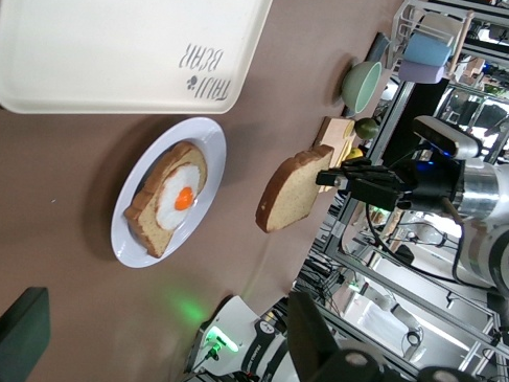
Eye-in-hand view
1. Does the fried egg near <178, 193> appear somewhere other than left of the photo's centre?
No.
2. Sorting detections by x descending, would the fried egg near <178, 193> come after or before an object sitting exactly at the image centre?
After.
